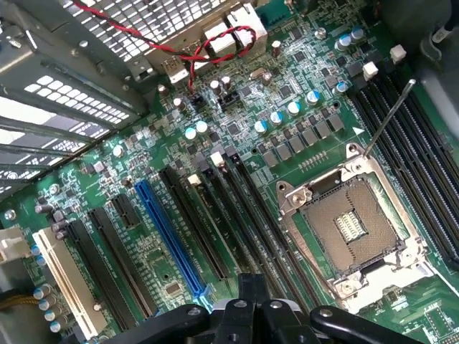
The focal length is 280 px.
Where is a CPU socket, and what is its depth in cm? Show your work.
Pixel: (351, 226)
Opposite edges: (320, 175), (386, 290)
Apparent size = √((386 − 320)² + (290 − 175)²) = 133 px
Actual size ≈ 8.9 cm
Distance = focal length × actual size ÷ apparent size = 280 × 8.9 ÷ 133 = 18.7 cm
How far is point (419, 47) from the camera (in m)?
0.183
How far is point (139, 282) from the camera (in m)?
0.209
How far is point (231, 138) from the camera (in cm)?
20.7
